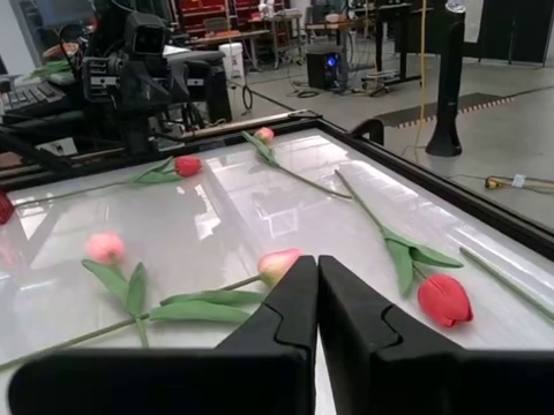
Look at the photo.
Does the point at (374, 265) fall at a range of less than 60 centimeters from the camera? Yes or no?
yes
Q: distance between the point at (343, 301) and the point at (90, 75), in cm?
about 52.7 centimeters
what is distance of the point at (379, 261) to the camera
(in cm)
about 36.8 centimeters
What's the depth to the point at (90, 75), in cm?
about 49.2 centimeters
